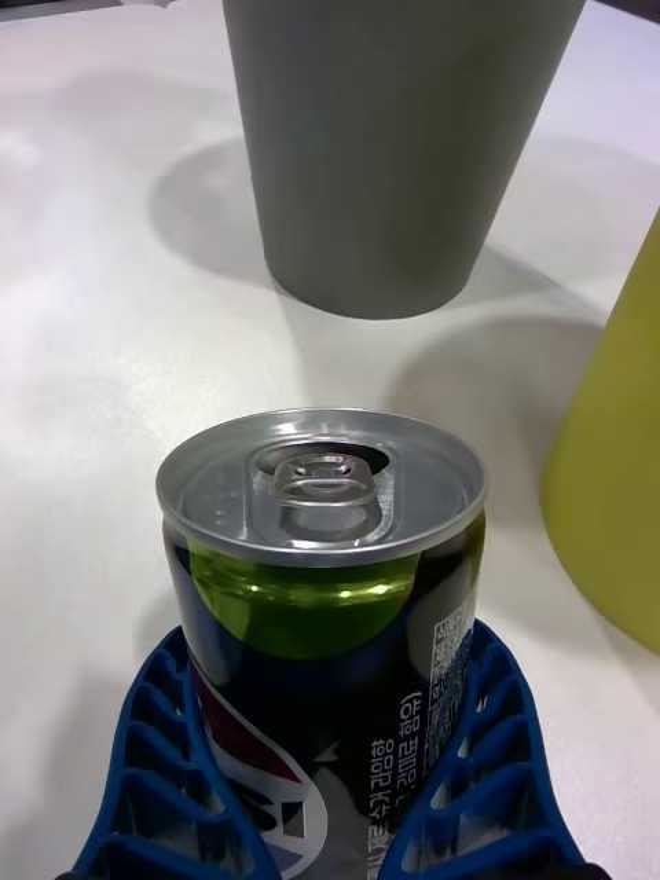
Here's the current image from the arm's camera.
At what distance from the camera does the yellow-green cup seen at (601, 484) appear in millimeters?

217 mm from the camera.

